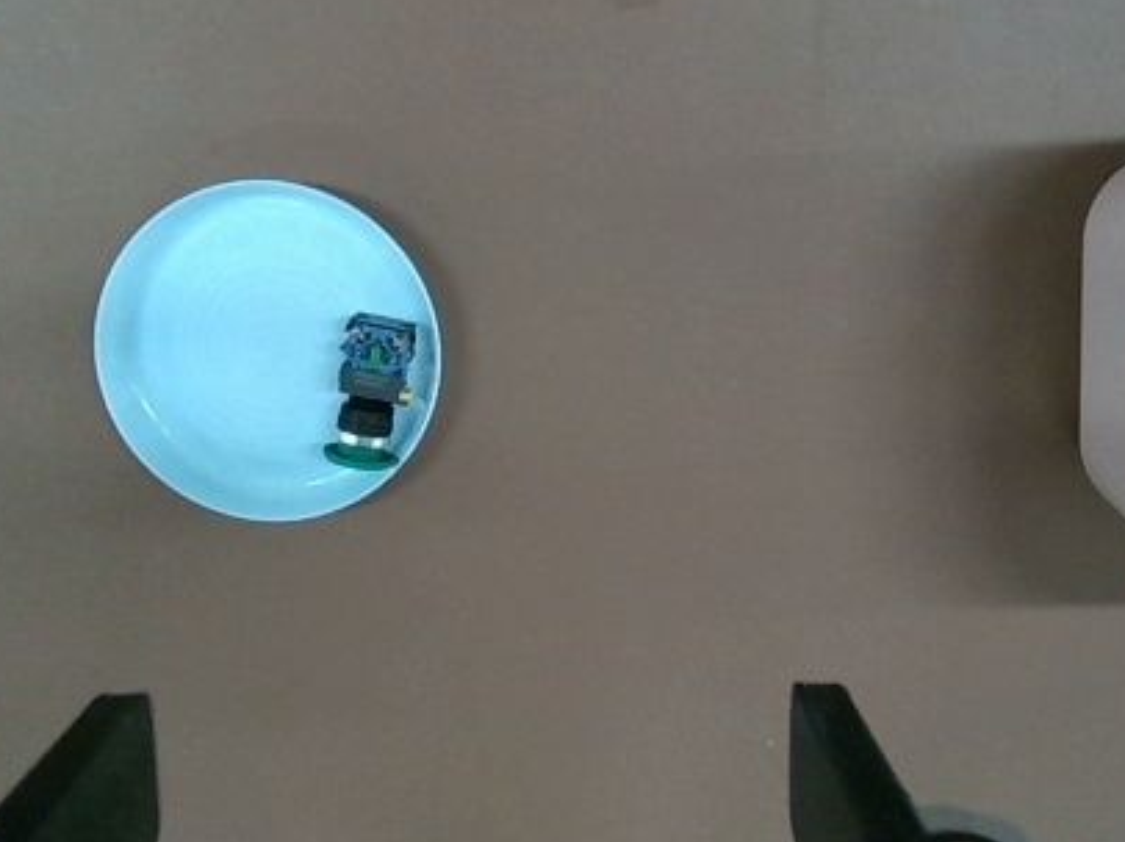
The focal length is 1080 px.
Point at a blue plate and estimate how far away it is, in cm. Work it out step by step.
Position in the image: (234, 294)
Opposite edges: (267, 181), (267, 519)
Apparent size = 519 - 181 = 338 px
Real size ≈ 18.2 cm
Distance from the camera = focal length · real size / apparent size = 1080 · 18.2 / 338 = 58.2 cm
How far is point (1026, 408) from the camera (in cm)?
57.7
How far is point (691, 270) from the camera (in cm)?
57.0
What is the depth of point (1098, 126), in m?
0.552
